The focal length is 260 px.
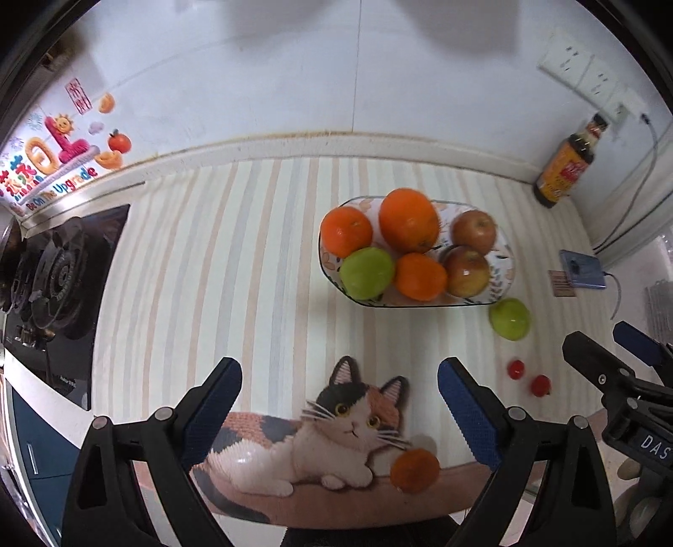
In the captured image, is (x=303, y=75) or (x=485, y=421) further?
(x=303, y=75)

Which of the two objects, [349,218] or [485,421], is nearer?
[485,421]

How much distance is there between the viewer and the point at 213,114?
0.307 m

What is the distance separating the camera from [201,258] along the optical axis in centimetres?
33.5

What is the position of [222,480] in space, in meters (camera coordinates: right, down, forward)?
(-0.145, 0.243, 0.232)

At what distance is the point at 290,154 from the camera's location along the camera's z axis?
39.4 cm

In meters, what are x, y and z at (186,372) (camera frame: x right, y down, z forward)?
(-0.197, 0.111, 0.280)

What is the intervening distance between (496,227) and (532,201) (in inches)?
8.96

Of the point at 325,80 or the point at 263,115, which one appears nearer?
the point at 325,80

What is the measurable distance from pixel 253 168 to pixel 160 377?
1.178 ft

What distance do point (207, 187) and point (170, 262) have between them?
5.76 inches

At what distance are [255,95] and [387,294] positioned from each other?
1.114 feet

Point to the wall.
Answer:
(294,63)

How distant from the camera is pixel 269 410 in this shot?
269mm

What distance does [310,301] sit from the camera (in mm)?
317

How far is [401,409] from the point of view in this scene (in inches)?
10.70

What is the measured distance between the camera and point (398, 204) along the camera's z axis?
28.0cm

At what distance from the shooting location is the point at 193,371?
0.280 m
